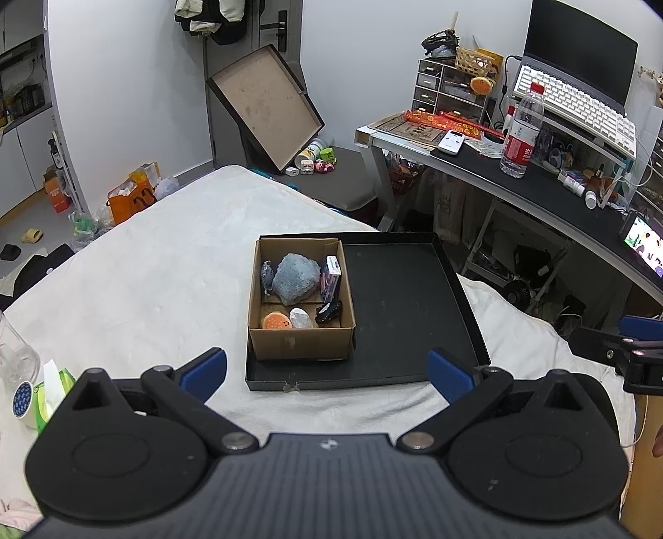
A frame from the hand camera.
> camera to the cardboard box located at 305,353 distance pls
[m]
0.428 m
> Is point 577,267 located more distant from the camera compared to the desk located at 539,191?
Yep
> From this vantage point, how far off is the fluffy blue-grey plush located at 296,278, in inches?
18.8 in
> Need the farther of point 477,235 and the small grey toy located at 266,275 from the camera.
Point 477,235
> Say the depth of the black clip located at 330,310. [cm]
47.8 cm
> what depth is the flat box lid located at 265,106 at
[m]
0.873 m
